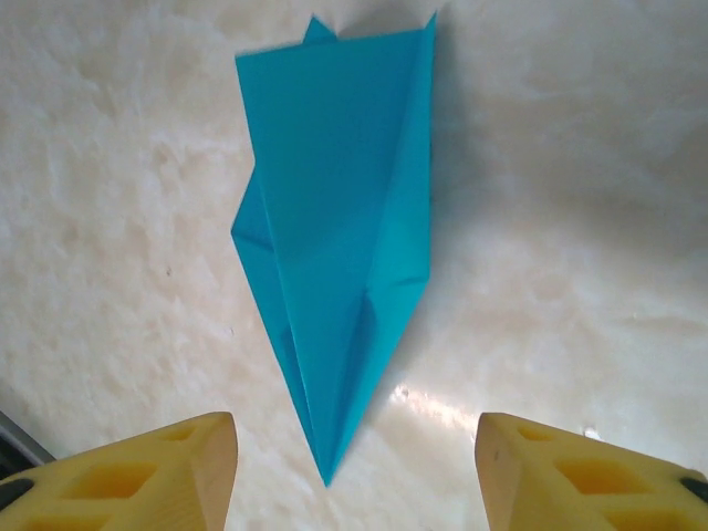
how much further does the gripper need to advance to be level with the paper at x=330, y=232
8 cm

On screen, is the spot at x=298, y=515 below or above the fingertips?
below

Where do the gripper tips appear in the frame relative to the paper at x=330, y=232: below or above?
below

